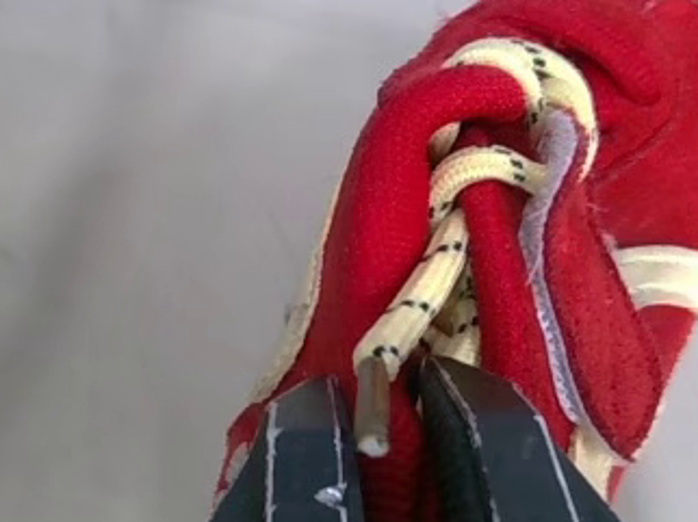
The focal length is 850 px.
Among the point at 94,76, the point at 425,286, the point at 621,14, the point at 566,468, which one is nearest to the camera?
the point at 566,468

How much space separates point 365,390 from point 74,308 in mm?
95

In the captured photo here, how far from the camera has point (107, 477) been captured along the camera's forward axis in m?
0.147

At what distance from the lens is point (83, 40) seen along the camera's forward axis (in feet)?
0.671

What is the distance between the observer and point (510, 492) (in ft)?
0.223

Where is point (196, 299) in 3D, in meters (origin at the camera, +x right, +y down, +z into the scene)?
(-0.031, 0.008, 0.169)

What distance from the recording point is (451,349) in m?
0.101

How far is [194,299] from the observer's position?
0.169 meters

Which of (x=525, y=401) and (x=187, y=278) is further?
(x=187, y=278)

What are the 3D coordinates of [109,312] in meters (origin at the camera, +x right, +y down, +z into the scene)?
(-0.047, 0.010, 0.165)

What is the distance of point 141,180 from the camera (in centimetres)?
18.4

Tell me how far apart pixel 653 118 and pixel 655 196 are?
0.49 inches

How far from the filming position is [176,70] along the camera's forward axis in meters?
0.203

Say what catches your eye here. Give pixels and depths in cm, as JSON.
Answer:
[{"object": "red shoe", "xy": [631, 196], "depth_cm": 12.9}]

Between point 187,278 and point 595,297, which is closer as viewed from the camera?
point 595,297

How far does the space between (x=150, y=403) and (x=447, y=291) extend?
7.7 centimetres

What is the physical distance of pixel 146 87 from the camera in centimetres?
19.9
